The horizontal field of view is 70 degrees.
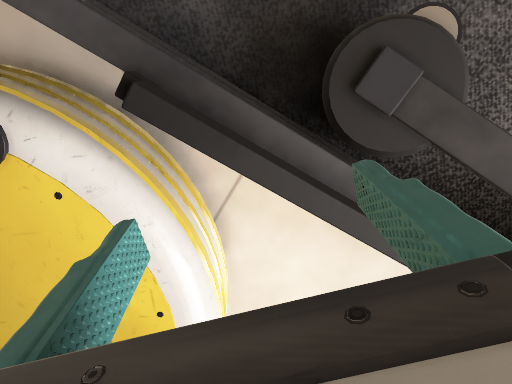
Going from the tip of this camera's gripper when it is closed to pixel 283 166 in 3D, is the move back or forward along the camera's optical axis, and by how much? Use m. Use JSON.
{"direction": "forward", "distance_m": 0.079}

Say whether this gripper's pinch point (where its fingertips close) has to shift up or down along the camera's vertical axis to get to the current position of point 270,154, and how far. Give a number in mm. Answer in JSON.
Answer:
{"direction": "up", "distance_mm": 39}

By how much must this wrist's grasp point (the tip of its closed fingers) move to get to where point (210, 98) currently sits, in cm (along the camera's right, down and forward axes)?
(-3.1, -8.2, 9.5)

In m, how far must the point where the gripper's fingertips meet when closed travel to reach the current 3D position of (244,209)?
0.365

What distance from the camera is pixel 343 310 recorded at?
2.67 inches

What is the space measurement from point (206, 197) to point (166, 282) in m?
0.201

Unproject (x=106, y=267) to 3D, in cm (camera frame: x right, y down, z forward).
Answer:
(-5.9, 3.0, 14.2)

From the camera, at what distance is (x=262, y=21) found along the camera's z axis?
353 millimetres

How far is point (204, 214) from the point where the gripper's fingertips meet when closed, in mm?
284

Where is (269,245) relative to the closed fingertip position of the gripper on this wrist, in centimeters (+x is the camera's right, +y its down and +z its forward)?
(2.5, 7.4, 38.6)

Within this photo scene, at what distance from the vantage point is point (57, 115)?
0.329 meters

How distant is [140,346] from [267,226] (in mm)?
490

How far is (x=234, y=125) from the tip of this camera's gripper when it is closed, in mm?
121

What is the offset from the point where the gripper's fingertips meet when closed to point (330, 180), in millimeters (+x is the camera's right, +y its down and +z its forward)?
(67, -20, 121)

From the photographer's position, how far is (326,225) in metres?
0.563

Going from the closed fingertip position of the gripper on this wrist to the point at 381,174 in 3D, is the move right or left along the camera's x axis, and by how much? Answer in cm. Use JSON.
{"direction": "right", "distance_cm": 5.7}

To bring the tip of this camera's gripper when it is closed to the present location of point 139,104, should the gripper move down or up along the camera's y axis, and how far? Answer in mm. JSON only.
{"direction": "up", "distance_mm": 68}

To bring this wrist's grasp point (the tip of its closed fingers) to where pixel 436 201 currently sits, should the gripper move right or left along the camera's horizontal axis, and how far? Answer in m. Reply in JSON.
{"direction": "right", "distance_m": 0.064}

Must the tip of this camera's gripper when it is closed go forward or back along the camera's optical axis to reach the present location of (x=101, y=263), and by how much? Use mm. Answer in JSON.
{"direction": "back", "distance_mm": 43}

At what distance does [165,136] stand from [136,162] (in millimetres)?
161
